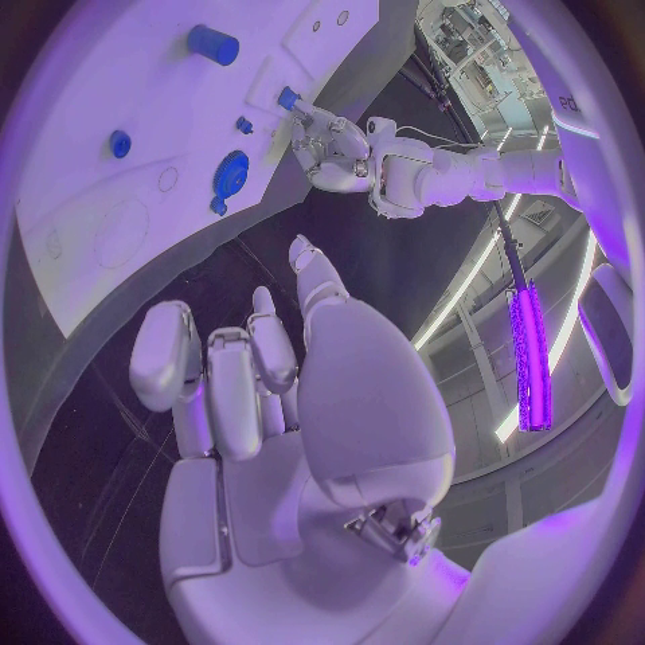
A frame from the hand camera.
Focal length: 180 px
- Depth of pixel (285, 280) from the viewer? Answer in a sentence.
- The camera is 991 millimeters from pixel (285, 280).
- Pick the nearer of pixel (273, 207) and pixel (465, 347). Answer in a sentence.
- That's pixel (273, 207).
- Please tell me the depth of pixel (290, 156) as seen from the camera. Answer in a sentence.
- Pixel (290, 156) sits about 345 millimeters away.
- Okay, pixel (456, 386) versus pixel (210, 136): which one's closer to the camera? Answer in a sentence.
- Pixel (210, 136) is nearer.
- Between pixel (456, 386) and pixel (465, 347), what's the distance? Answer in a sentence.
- It's about 497 millimeters.
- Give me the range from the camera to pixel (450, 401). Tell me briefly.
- Approximately 2180 millimeters.
